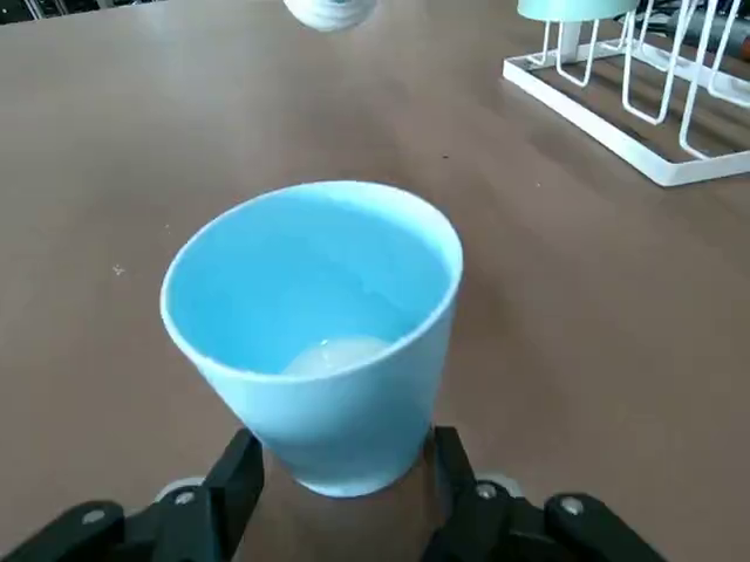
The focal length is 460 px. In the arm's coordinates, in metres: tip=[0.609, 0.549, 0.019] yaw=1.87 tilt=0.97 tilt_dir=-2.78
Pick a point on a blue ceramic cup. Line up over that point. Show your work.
Blue ceramic cup: at (315, 338)
Where the gripper would land: (356, 459)
Error right in the picture ≈ -0.013 m
Error up in the picture ≈ 0.034 m
Picture right, in the arm's axes = (cos(yaw), sin(yaw)) = (cos(1.87), sin(1.87)) = (-0.295, 0.956)
Picture up, in the arm's axes = (-sin(yaw), cos(yaw)) = (-0.956, -0.295)
Move = error right × picture right + error up × picture up = -0.013 × (-0.295, 0.956) + 0.034 × (-0.956, -0.295) = (-0.029, -0.022) m
New position = tip + move = (0.609, 0.549) + (-0.029, -0.022) = (0.580, 0.527) m
Distance to move = √((-0.029)² + (-0.022)²) = 0.036 m
Lined up before moving (within 0.02 m)? 0.036 ≥ 0.02, so no
